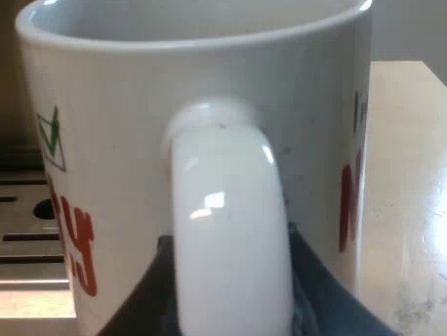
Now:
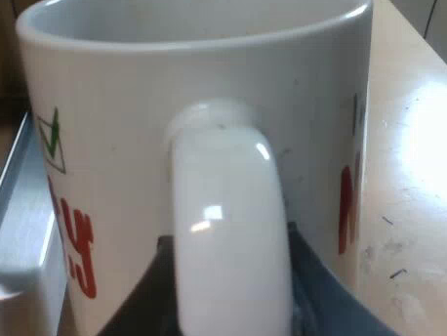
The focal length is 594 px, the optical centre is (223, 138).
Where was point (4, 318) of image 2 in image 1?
out of view
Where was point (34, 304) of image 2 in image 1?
hidden
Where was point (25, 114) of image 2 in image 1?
hidden
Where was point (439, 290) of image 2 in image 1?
out of view
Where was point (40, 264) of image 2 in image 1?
hidden
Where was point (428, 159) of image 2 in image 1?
out of view
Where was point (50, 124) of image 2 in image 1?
on the gripper
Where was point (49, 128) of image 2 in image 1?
on the gripper
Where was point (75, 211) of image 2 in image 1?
on the gripper
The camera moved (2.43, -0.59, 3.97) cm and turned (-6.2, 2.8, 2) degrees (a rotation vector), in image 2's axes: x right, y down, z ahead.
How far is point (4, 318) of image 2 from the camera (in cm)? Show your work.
In image 1: out of view, so can't triangulate
Depth: about 21.0 cm
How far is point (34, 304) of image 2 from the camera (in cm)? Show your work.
In image 1: hidden, so can't triangulate
Depth: about 21.7 cm
